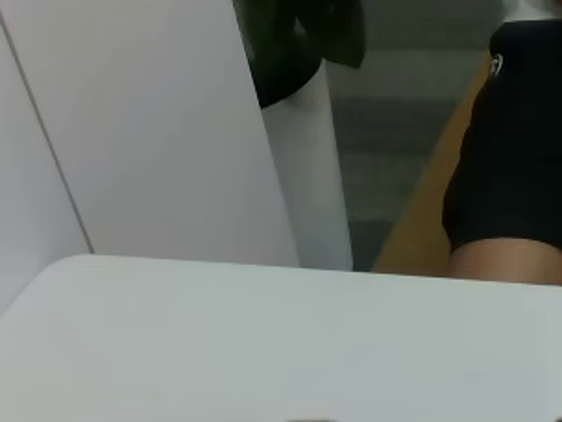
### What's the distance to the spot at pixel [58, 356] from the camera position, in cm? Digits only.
74.7

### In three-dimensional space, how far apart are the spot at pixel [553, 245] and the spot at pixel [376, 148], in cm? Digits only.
108.3

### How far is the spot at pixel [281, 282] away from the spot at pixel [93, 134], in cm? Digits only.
22.1

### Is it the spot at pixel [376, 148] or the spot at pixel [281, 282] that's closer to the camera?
spot at pixel [281, 282]

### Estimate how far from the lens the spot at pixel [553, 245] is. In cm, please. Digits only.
111.6

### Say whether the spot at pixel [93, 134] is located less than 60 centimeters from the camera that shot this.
no

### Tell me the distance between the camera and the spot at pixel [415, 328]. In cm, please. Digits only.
69.6

